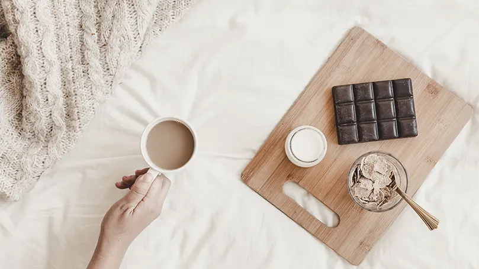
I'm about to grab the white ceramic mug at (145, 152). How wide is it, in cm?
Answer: roughly 8 centimetres
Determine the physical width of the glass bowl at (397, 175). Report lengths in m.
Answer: roughly 0.09 metres
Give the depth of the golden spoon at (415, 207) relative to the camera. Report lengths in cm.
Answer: roughly 92 centimetres
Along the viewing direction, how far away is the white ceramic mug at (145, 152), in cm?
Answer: roughly 94 centimetres
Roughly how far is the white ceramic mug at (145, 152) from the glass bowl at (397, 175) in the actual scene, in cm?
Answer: roughly 38 centimetres
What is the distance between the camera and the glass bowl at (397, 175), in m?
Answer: roughly 0.98 metres
